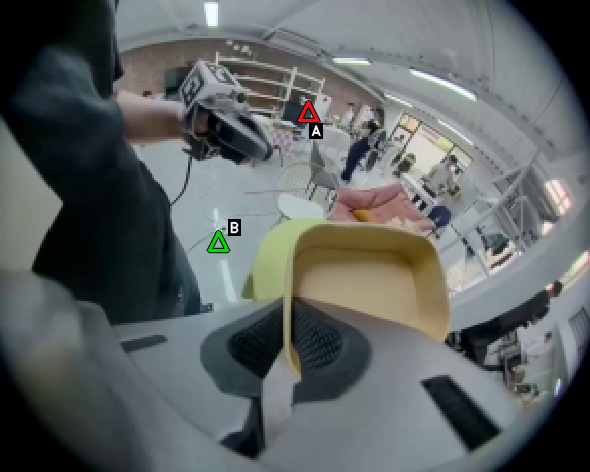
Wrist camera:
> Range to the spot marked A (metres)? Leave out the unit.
3.58
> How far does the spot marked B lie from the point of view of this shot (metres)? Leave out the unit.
1.29
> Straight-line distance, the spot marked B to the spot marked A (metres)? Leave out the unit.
4.69
